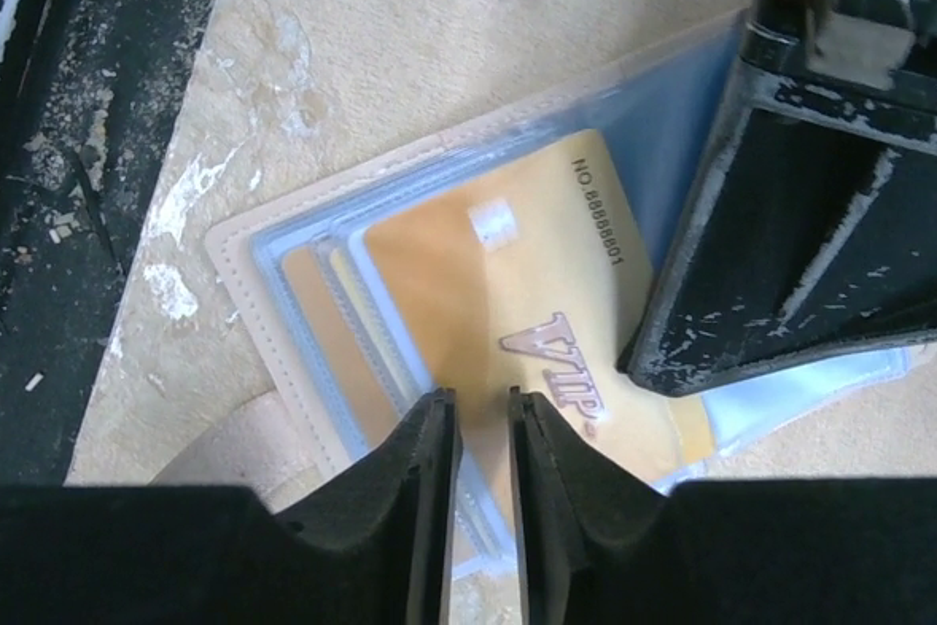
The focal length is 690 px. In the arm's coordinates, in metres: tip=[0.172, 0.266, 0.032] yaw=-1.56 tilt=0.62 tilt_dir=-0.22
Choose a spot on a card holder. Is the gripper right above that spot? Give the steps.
Card holder: at (242, 252)
Where the gripper would land: (472, 396)
Offset right in the image ~ -0.053 m
Offset up in the image ~ 0.034 m
Image right, in the arm's axes = (cos(yaw), sin(yaw)) = (cos(-1.56), sin(-1.56)) = (0.011, -1.000)
Image up, in the arm's axes = (-sin(yaw), cos(yaw)) = (1.000, 0.011)
Move = offset right * image right + offset up * image up = -0.053 * (0.011, -1.000) + 0.034 * (1.000, 0.011) = (0.033, 0.053) m
New position = tip + move = (0.172, 0.266) + (0.033, 0.053) = (0.205, 0.319) m
Length of the move = sqrt(0.033**2 + 0.053**2) = 0.062 m
Lined up (within 0.02 m)? 0.062 >= 0.02, so no
